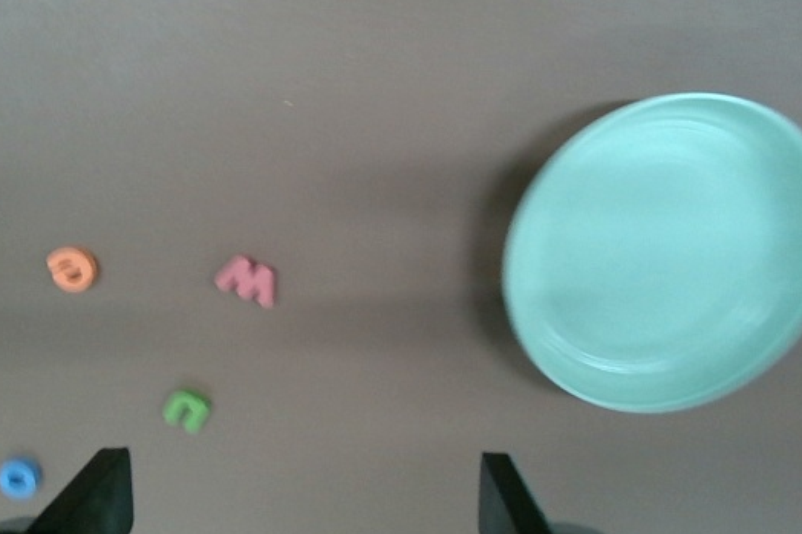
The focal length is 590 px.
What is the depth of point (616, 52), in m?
0.341
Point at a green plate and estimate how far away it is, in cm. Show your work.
Location: (668, 262)
Edges: (668, 95), (668, 410)
Span in the image = 410 - 95 = 315 px
Physical span ~ 19.8 cm
Distance = focal length * physical span / span in the image = 590 * 19.8 / 315 = 37.1 cm
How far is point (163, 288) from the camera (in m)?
0.370
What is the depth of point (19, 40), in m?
0.326
